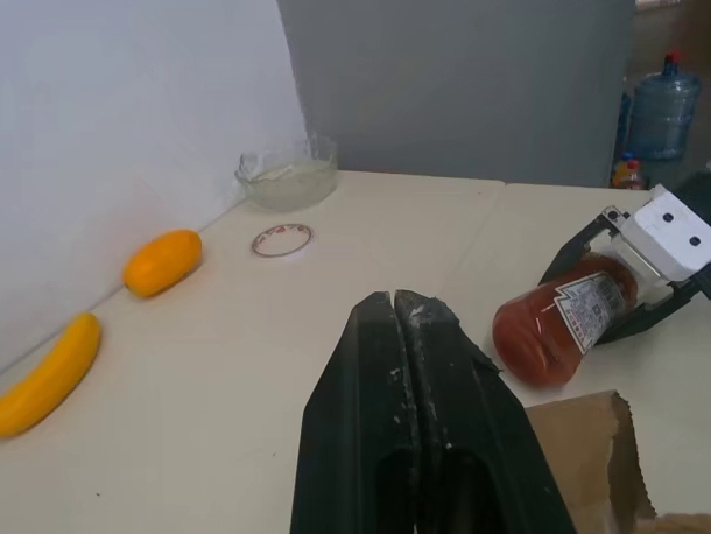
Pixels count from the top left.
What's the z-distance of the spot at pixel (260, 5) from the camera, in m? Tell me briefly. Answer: In this image, the depth of the spot at pixel (260, 5) is roughly 0.687m.
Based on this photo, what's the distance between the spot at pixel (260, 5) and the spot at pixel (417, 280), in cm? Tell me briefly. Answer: As the crow flies, the spot at pixel (260, 5) to the spot at pixel (417, 280) is 50.4cm.
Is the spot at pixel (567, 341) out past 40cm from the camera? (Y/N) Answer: N
